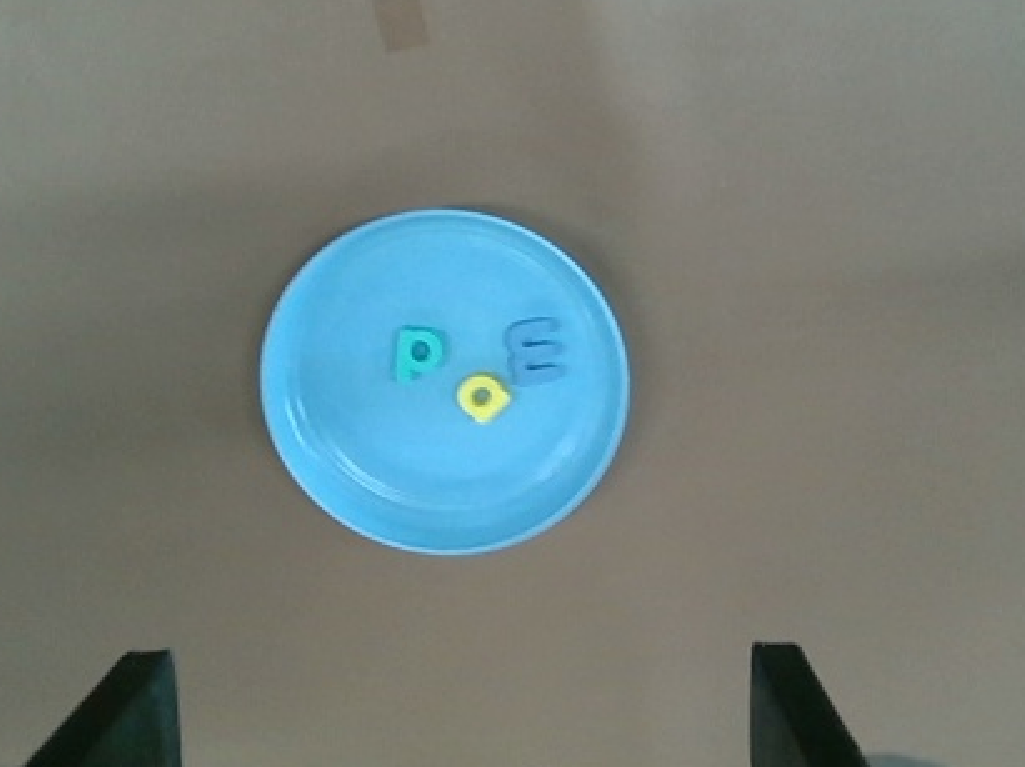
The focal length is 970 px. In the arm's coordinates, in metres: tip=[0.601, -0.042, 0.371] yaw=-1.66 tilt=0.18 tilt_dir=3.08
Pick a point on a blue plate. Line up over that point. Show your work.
Blue plate: at (441, 356)
Spot straight below the gripper: (505, 234)
Gap right in the picture ≈ -0.037 m
Gap up in the picture ≈ -0.069 m
Picture right, in the arm's axes = (cos(yaw), sin(yaw)) = (cos(-1.66), sin(-1.66)) = (-0.089, -0.996)
Picture up, in the arm's axes = (-sin(yaw), cos(yaw)) = (0.996, -0.089)
Move = gap right × picture right + gap up × picture up = -0.037 × (-0.089, -0.996) + (-0.069) × (0.996, -0.089) = (-0.065, 0.043) m
Goal = tip + move = (0.601, -0.042) + (-0.065, 0.043) = (0.536, 0.001) m
Distance to move = √((-0.065)² + 0.043²) = 0.078 m
Lined up already (within 0.02 m)? 0.078 ≥ 0.02, so no
